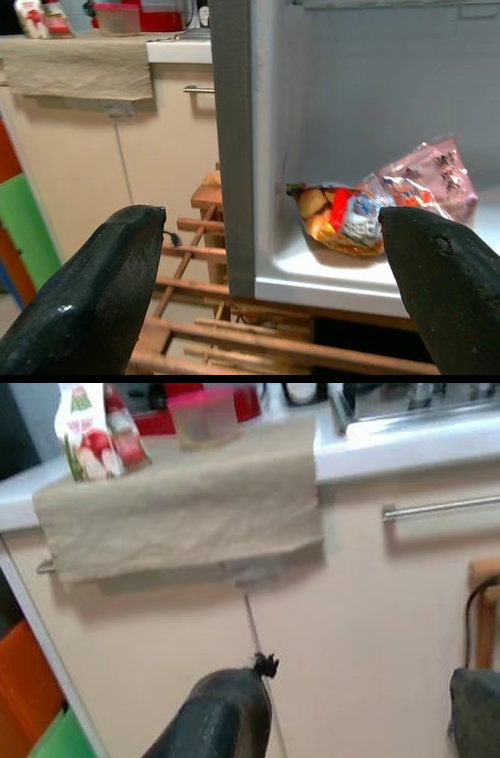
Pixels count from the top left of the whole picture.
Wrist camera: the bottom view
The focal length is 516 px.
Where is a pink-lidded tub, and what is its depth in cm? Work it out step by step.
Pixel: (203, 417)
Opposite edges: (174, 426), (234, 411)
Size in pixels = sqrt((234 - 174)^2 + (426 - 411)^2) = 62 px
Real size: about 8.2 cm
Depth = focal length * real size / size in pixels = 516 * 8.2 / 62 = 68.2 cm
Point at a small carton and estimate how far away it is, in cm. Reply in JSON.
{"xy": [88, 426], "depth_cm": 58.8}
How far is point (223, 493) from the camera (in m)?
0.59
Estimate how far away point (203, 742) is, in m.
0.07
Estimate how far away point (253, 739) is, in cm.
8.5
